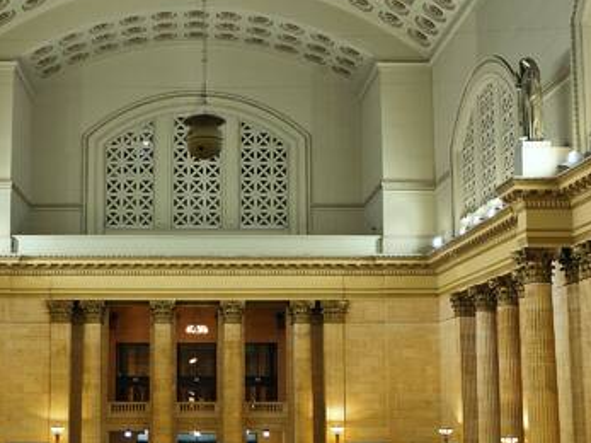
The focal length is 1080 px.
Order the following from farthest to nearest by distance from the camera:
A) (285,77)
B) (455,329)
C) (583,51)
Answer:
(285,77), (455,329), (583,51)

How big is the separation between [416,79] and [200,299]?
9.80 meters

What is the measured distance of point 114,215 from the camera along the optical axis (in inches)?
1442

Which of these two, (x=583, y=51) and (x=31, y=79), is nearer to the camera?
(x=583, y=51)

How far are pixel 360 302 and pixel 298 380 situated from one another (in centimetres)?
316

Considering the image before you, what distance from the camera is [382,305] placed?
34506 millimetres

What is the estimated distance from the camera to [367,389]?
112 feet

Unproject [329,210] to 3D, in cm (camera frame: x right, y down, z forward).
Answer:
(115, -38, 3738)

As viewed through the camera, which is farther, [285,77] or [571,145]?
[285,77]

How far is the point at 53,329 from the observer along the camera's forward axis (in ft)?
110

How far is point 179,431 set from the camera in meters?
35.2

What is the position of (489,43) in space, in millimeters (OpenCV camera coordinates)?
(4919, -4535, 28126)

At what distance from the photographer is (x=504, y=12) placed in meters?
26.8

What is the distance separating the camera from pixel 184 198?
36.9m

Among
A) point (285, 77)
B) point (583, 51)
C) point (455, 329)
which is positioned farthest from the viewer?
point (285, 77)

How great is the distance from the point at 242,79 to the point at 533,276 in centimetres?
1760

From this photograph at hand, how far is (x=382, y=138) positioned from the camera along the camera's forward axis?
34573 millimetres

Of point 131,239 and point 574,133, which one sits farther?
point 131,239

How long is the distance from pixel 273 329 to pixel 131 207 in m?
7.63

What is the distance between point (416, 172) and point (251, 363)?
10.7 meters

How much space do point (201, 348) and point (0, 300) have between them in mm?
9264

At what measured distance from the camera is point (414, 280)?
3435 centimetres

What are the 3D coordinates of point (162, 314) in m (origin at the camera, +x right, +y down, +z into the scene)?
(-4.27, 2.99, 34.47)
